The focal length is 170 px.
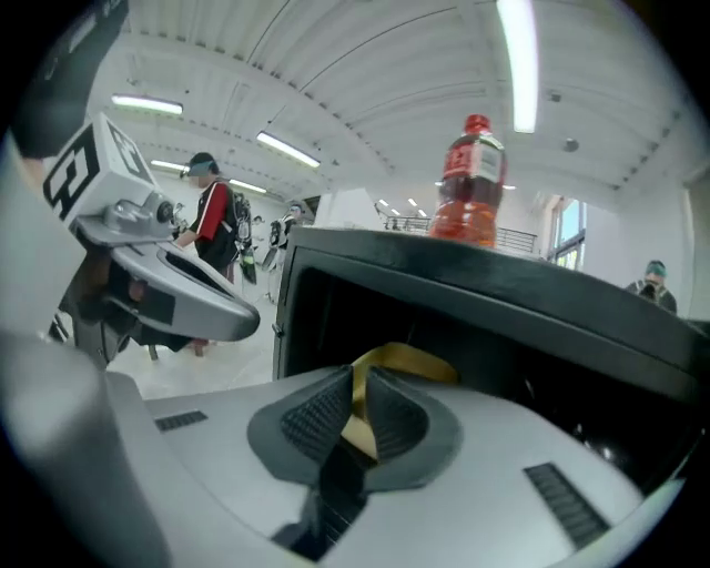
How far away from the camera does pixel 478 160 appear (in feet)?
0.36

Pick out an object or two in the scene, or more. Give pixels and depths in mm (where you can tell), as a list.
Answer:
- cola bottle (472, 183): 118 mm
- yellow container (409, 358)

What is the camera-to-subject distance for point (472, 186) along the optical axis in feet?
0.39

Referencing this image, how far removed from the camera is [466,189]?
0.12 m
